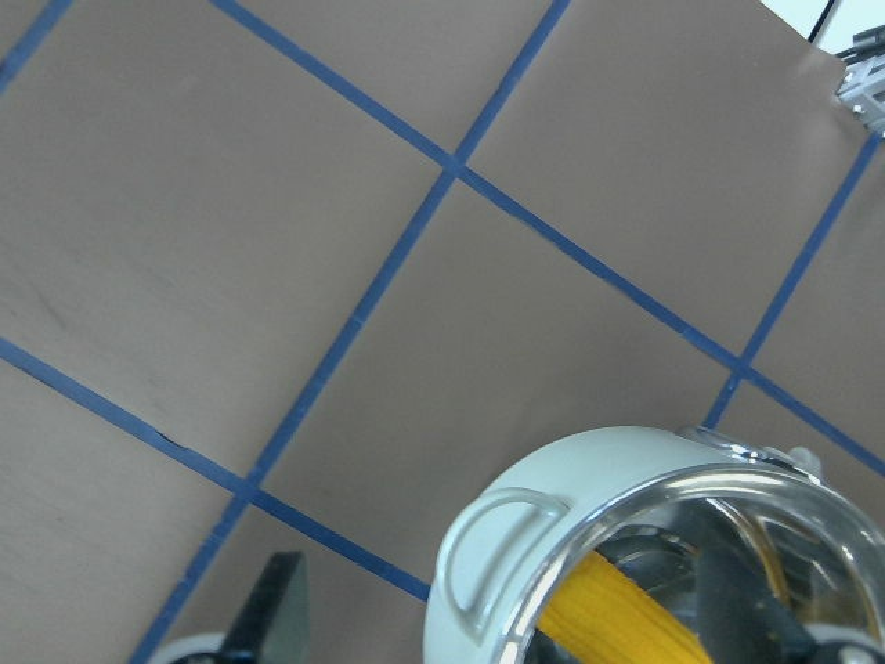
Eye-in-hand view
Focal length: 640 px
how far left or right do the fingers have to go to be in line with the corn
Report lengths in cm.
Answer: 6.5 centimetres to the right
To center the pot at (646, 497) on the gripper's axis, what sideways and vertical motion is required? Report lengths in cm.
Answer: 7.7 centimetres to the right and 2.9 centimetres down
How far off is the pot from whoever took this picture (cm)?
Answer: approximately 28.6 centimetres
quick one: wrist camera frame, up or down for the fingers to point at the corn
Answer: down
